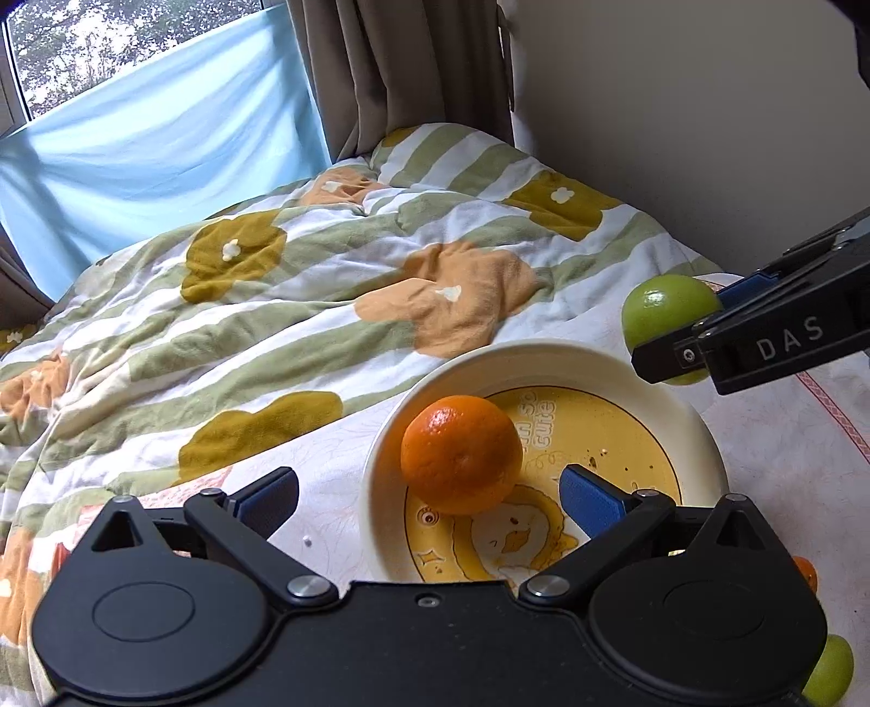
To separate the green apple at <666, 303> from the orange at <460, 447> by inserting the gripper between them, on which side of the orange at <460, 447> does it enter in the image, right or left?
right
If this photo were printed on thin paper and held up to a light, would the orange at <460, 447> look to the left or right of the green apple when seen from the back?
right
